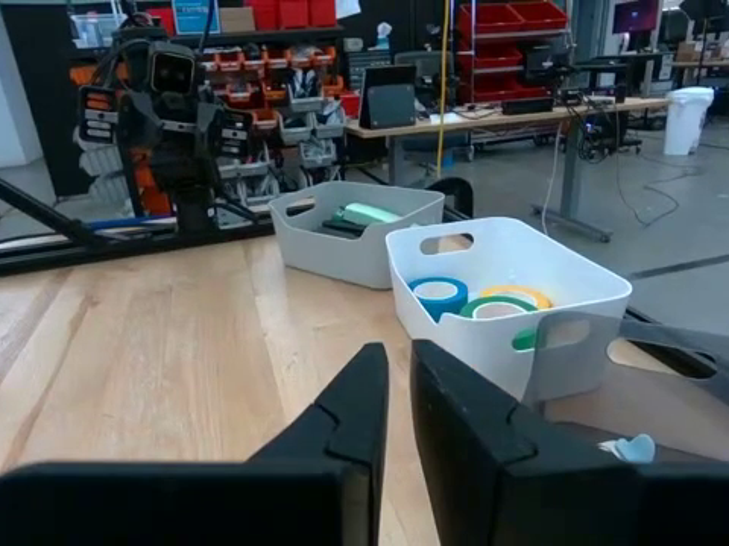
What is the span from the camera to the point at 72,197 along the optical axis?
363.5 centimetres

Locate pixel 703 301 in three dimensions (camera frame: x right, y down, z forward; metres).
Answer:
(1.581, 0.131, 2.327)

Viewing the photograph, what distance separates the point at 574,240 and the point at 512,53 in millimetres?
2031

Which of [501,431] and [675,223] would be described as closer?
[501,431]

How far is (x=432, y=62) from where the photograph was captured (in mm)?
3207

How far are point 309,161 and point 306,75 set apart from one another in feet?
1.32

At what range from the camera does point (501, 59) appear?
4.17 metres

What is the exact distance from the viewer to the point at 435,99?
2.75 metres

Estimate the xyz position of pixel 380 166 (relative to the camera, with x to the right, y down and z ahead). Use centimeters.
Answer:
(11.4, -80.8, 371.6)

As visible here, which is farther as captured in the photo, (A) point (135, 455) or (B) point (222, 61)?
(B) point (222, 61)

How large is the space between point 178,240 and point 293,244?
22.1cm

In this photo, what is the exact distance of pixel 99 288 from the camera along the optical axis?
60.3 centimetres

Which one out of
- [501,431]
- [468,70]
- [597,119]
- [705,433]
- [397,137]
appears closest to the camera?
[501,431]

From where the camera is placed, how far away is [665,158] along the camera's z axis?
4.84 m

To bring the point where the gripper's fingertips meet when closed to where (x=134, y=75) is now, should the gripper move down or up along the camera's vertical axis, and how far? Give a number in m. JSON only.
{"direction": "up", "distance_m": 0.247}

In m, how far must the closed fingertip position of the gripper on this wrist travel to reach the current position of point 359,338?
0.36

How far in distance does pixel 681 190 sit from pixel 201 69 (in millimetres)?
4381

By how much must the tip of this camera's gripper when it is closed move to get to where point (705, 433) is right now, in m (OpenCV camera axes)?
(0.201, 0.079, 0.194)

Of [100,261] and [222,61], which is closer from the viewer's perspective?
[100,261]

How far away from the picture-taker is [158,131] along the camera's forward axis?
0.50 m

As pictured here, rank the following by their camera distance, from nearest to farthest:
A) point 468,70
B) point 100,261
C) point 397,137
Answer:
point 100,261 → point 397,137 → point 468,70

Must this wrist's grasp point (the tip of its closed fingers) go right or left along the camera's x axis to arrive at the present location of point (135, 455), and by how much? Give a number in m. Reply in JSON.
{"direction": "left", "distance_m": 0.166}

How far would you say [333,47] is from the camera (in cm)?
230.2

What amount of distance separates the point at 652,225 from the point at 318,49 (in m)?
2.43

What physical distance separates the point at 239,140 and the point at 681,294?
2490 millimetres

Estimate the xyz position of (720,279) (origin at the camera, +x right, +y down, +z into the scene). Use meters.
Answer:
(1.795, 0.035, 2.520)

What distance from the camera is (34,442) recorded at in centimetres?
35.1
